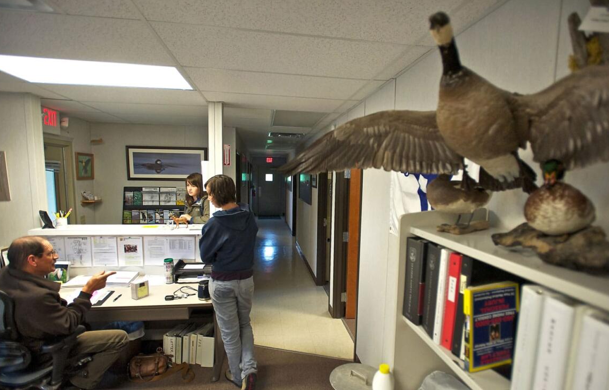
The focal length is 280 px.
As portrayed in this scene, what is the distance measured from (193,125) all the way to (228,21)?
3.18 meters

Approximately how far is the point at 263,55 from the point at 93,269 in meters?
2.44

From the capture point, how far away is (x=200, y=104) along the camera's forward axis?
282 cm

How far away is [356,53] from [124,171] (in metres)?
3.93

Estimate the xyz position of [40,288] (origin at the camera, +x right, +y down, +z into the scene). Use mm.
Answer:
(-1477, 526, 1601)

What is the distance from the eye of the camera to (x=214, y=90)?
227 centimetres

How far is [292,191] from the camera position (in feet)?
24.9

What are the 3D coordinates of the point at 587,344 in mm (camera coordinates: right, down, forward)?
(449, 236, 430)

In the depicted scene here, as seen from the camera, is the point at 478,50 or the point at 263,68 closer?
the point at 478,50

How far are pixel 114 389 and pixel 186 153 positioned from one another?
2891 mm

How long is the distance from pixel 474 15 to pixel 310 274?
4.16m

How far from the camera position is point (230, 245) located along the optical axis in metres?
2.07

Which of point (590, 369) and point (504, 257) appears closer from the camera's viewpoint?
point (590, 369)

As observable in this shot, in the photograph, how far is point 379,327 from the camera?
208cm

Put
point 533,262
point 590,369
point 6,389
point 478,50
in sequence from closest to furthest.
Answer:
point 590,369 → point 533,262 → point 478,50 → point 6,389

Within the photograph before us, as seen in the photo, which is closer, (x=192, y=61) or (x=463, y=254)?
(x=463, y=254)

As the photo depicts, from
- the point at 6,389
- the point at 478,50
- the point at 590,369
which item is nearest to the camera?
the point at 590,369

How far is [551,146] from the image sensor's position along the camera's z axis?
0.54 metres

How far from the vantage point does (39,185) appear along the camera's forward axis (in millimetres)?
2564

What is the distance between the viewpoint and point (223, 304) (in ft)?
6.85

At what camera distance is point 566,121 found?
1.67ft

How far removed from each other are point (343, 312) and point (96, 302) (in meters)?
2.46

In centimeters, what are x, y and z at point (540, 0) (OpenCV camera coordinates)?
(71, -59, 84)
